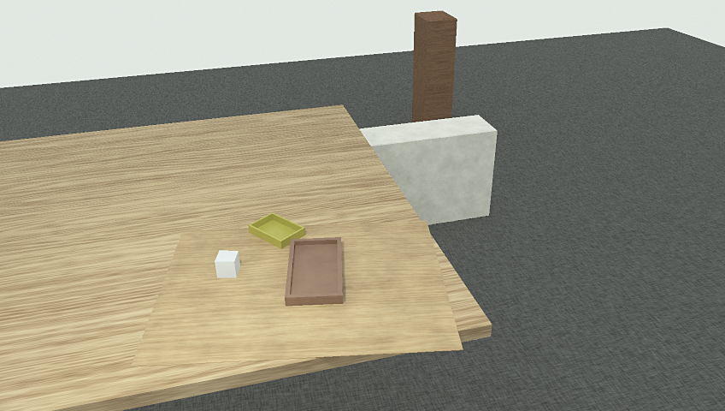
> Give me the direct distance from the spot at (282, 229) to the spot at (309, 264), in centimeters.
14.6
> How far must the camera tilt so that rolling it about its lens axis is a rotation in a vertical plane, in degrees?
29
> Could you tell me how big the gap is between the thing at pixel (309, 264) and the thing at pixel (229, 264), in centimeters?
9.0
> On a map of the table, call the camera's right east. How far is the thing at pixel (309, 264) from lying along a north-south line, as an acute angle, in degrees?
2
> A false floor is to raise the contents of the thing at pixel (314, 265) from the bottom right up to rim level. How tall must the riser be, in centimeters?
1.0
